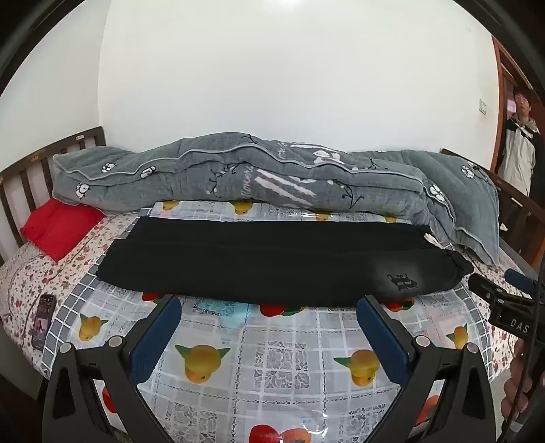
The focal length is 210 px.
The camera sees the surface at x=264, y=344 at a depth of 29.4 centimetres.
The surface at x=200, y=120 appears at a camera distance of 77.7 centimetres.
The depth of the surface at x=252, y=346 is 29.0 centimetres.
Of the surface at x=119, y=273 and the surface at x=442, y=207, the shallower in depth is the surface at x=119, y=273.
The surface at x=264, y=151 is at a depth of 59.9 centimetres.
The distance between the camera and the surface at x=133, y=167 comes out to 61.1 centimetres.
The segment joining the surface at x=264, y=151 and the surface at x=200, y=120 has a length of 41.8 centimetres.
